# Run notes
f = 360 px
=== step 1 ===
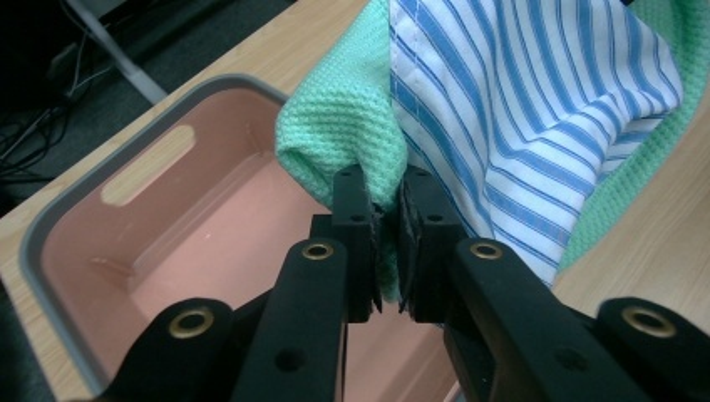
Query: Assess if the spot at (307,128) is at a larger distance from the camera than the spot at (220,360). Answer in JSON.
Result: {"estimate": true}
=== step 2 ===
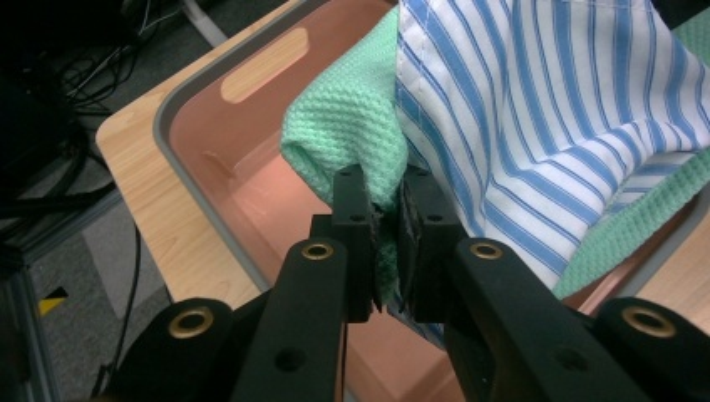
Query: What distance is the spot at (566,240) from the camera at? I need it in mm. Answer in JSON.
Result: {"estimate_mm": 108}
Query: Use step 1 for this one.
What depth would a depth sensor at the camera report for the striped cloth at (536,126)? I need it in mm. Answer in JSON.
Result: {"estimate_mm": 126}
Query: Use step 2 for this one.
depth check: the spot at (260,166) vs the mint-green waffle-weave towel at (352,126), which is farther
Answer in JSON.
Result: {"estimate": "spot at (260,166)"}
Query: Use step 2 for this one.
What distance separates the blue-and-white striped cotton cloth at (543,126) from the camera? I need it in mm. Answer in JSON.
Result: {"estimate_mm": 119}
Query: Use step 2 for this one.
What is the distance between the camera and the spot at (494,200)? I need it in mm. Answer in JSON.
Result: {"estimate_mm": 118}
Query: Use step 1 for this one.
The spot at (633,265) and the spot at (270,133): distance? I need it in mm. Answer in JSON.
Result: {"estimate_mm": 297}
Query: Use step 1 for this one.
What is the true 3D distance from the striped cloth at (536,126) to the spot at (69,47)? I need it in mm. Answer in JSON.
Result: {"estimate_mm": 2122}
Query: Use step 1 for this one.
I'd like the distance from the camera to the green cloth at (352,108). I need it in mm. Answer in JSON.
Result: {"estimate_mm": 94}
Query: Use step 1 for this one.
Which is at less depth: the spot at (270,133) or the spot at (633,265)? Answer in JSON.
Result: {"estimate": "spot at (633,265)"}
